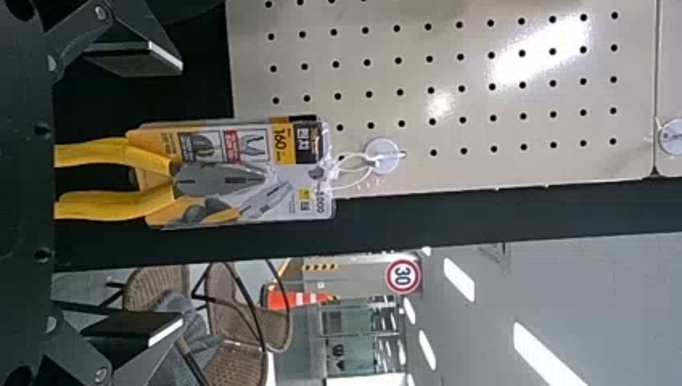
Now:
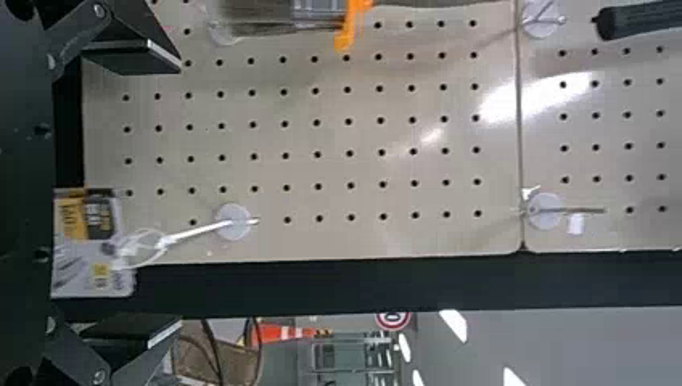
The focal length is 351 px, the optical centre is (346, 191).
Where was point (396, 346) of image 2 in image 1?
[401, 310]
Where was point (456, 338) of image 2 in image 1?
[463, 298]
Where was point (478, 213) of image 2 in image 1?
[613, 141]
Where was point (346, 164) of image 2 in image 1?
[489, 97]
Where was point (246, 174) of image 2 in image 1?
[393, 109]
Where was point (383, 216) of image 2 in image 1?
[523, 146]
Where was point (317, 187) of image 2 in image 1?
[462, 120]
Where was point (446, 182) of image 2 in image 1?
[583, 112]
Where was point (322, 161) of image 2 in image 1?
[466, 95]
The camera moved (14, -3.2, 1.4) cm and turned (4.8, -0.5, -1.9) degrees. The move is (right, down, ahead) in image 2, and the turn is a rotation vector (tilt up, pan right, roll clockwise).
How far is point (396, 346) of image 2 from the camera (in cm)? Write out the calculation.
Match in image 1: (401, 310)
Lens distortion: small
Without the rotation = (401, 310) rotated by (-4.8, 0.5, 1.9) degrees = (401, 346)
Shift in x = 401 − 396 = 5 px, too small to triangulate
Estimated depth ≈ 530.1 cm
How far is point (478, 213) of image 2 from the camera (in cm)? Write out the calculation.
Match in image 1: (613, 141)
Lens distortion: small
Without the rotation = (613, 141) rotated by (-4.8, 0.5, 1.9) degrees = (617, 179)
Shift in x = 617 − 478 = 139 px
Pixels from centre = 617 − 346 = 271 px
Depth = (focal length × move right − pixels from centre × move ahead) / shift = (351 × 14 − 271 × 1.4) / 139 = (4914 − 379.4) / 139 = 4534.6 / 139 = 32.6 cm
